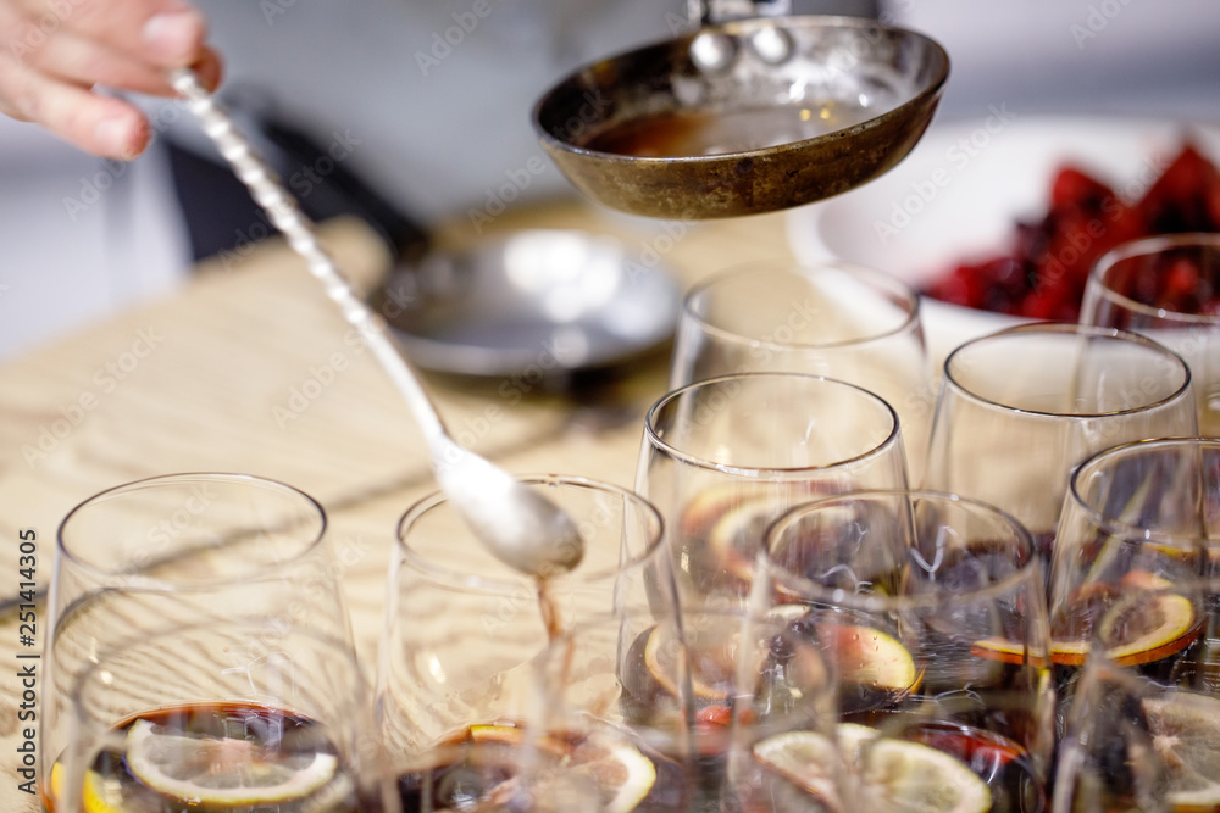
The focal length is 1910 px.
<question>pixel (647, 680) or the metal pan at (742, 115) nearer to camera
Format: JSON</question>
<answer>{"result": "pixel (647, 680)"}</answer>
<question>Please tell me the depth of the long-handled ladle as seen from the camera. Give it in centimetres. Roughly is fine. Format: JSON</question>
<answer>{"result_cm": 53}</answer>
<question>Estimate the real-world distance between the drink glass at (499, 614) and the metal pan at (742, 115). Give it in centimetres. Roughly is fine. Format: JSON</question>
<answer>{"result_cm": 19}</answer>
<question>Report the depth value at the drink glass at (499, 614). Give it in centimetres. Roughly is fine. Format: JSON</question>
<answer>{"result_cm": 45}</answer>
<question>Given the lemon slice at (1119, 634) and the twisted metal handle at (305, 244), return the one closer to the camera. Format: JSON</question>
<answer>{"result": "lemon slice"}</answer>
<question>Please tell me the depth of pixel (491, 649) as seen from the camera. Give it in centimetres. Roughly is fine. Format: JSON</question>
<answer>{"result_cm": 46}</answer>
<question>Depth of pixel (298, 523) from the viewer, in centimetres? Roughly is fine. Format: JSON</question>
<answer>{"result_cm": 48}</answer>
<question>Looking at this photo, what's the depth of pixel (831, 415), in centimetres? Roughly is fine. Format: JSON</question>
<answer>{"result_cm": 53}</answer>
